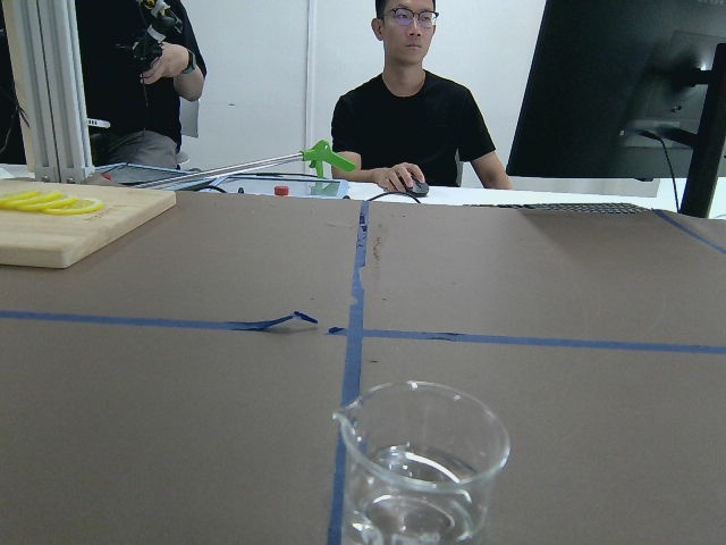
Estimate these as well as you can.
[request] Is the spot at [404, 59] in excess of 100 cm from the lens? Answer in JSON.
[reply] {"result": true}
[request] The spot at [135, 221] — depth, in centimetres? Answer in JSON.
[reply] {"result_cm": 53.6}
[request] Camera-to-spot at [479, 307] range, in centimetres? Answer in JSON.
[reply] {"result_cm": 40.1}
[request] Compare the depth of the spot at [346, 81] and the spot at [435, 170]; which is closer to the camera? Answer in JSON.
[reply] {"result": "spot at [435, 170]"}
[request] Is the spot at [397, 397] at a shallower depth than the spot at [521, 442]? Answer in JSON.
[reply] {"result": true}
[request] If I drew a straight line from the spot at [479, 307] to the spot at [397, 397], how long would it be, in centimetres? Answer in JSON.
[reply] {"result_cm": 23.5}
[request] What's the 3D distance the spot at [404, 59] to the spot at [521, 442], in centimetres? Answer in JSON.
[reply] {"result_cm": 152.6}
